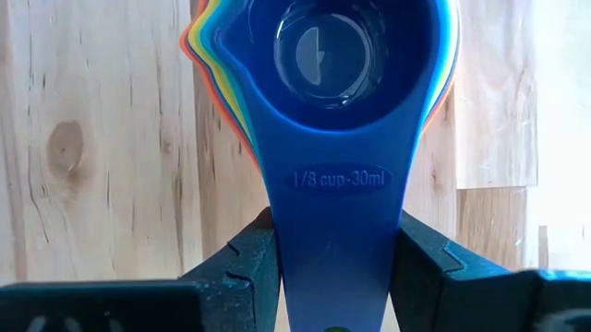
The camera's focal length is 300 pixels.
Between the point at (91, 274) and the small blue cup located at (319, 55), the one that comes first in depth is the small blue cup located at (319, 55).
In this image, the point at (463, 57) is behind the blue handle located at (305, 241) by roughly 6.3 cm.
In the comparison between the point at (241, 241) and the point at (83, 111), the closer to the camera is the point at (241, 241).
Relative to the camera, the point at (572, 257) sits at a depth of 15.8 cm.
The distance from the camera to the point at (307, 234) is 8.9 cm.
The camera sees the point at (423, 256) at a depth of 6.8 cm.
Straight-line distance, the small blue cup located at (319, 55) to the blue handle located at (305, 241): 5.7 cm.
